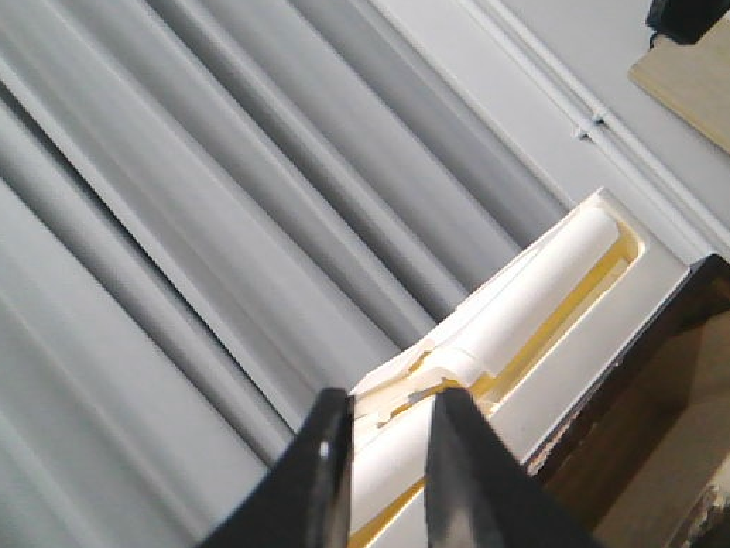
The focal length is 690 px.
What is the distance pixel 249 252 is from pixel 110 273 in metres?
0.166

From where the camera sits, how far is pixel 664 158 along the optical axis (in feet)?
3.703

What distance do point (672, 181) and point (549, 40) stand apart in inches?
12.09

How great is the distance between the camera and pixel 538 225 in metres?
1.060

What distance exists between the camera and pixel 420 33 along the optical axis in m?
1.080

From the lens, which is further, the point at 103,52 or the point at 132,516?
the point at 103,52

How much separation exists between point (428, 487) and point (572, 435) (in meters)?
0.261

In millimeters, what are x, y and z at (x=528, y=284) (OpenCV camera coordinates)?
(92, 6, 389)

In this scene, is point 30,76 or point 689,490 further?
point 30,76

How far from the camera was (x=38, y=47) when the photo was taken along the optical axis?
0.917 metres

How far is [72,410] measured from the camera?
0.793 metres

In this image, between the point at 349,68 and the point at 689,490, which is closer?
the point at 689,490

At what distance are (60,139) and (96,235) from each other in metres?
0.138

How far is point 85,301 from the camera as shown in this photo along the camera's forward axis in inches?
32.51

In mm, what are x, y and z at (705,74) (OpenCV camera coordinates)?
(599, -351, 1197)

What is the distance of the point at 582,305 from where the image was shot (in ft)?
1.279

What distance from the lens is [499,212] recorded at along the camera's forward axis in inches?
41.68

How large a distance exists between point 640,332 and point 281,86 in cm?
75.8

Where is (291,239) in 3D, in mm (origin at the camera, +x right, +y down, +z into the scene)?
(-99, -47, 938)

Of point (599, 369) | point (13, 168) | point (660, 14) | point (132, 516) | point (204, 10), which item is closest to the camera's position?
point (660, 14)

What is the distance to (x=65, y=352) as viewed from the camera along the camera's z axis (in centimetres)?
80.8

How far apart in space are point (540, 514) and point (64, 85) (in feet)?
3.165

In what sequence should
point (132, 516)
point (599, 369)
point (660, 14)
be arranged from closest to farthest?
1. point (660, 14)
2. point (599, 369)
3. point (132, 516)
